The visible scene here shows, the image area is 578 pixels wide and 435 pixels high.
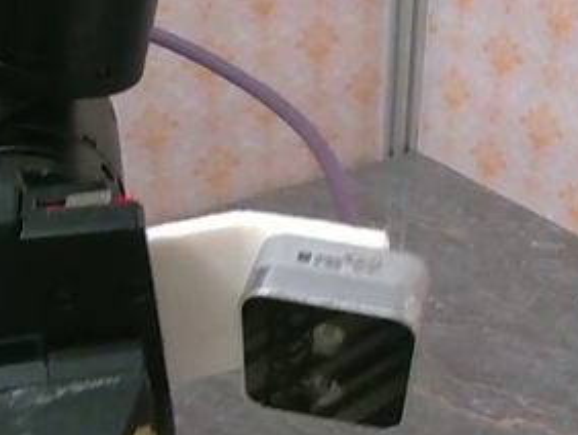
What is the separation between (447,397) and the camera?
62.3 cm

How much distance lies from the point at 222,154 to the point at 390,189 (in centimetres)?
20.2

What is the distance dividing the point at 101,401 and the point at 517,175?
821 mm

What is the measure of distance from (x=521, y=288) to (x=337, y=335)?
2.044ft

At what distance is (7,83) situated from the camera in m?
0.219

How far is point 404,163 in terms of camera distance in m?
1.030

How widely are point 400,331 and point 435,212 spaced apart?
0.744 metres

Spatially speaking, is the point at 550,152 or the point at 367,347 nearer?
the point at 367,347

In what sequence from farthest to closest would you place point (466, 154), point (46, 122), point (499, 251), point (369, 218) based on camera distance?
point (466, 154)
point (369, 218)
point (499, 251)
point (46, 122)

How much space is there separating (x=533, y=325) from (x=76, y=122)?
1.847 feet

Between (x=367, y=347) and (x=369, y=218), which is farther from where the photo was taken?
(x=369, y=218)

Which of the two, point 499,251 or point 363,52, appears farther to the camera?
point 363,52

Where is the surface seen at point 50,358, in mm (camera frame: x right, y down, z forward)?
(-51, 31, 175)

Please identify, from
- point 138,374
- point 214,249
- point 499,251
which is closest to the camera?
point 138,374

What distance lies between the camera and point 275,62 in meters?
0.939

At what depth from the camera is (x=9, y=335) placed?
17.6cm

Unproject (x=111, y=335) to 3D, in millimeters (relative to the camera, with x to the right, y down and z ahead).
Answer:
(-39, 26, 178)

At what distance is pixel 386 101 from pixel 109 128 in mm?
821

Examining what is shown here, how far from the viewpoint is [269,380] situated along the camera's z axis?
196 millimetres

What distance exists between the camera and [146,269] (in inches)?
6.71

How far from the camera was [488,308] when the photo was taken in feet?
2.403

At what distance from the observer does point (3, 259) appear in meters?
0.165

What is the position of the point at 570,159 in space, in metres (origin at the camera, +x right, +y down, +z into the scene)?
(0.300, -0.062, 0.843)
